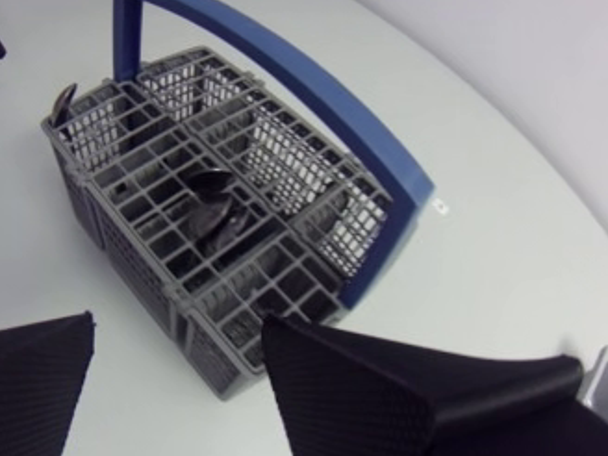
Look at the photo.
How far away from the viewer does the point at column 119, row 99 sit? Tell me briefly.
Looks like 10.2 inches.
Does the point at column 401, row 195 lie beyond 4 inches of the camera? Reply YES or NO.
YES
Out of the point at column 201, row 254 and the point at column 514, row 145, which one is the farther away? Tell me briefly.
The point at column 514, row 145, by depth.
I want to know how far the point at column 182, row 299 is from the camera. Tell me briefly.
Close to 7.9 inches.
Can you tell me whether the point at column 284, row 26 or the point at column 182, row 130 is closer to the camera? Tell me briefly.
The point at column 182, row 130 is closer.
